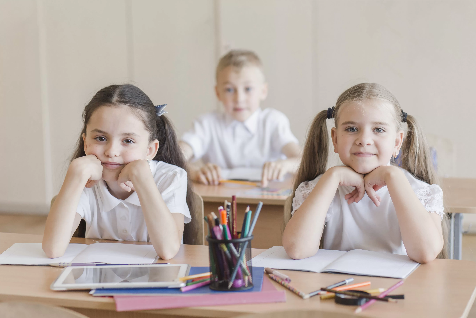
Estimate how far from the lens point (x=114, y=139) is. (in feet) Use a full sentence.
From the lens, point (x=114, y=139) is about 4.9 feet away.
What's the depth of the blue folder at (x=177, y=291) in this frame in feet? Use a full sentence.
The scene depth at the blue folder at (x=177, y=291) is 3.8 feet.
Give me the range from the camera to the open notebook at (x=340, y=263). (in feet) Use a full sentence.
The open notebook at (x=340, y=263) is at a depth of 4.3 feet.
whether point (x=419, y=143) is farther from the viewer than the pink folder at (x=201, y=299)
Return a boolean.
True
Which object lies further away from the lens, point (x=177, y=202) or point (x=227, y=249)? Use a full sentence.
For point (x=177, y=202) versus point (x=227, y=249), the deeper object is point (x=177, y=202).
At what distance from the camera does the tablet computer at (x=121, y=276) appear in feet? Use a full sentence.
The z-distance from the camera to the tablet computer at (x=121, y=276) is 4.0 feet.
